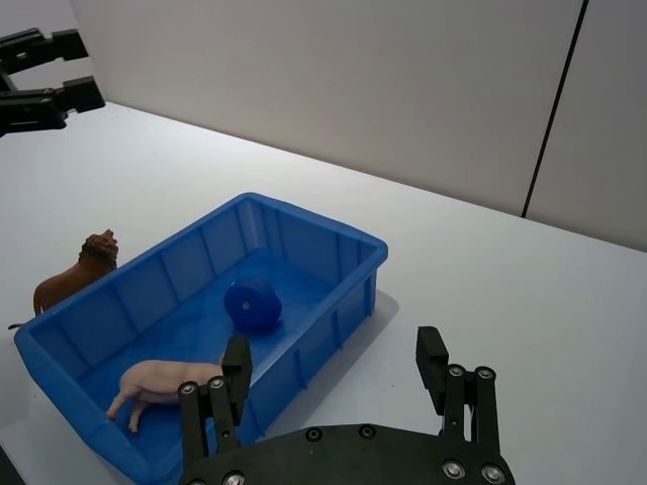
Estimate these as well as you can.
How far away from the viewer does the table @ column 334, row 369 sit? approx. 329 millimeters
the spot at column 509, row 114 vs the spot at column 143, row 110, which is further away the spot at column 143, row 110
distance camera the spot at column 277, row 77 approx. 616 millimeters
